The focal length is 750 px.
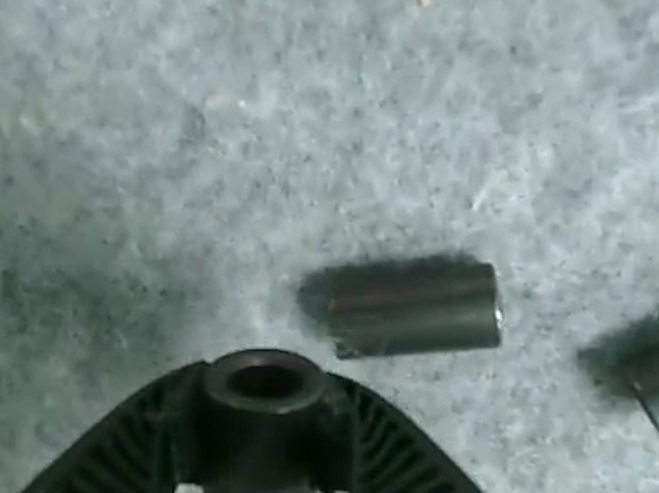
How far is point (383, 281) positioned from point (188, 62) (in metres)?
0.061

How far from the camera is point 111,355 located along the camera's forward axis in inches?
6.80

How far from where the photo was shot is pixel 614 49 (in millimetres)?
147

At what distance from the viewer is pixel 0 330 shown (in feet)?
0.574

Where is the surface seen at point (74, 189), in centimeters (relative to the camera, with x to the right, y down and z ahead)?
(-5.7, -1.3, 16.6)

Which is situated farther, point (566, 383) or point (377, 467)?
point (566, 383)

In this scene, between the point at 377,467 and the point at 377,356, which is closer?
the point at 377,467

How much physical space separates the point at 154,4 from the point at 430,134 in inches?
2.48

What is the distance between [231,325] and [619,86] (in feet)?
0.308

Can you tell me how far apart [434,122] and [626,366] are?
6.4 cm

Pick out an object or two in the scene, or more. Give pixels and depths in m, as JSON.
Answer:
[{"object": "short dark metal tube sleeve", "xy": [258, 492], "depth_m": 0.110}]

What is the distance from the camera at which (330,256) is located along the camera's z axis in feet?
0.532

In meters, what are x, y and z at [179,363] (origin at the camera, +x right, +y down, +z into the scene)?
(-0.034, 0.027, 0.171)

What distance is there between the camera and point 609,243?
155 mm

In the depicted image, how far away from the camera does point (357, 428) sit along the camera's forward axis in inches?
4.32

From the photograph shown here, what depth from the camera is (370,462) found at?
0.341ft

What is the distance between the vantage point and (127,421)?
105mm
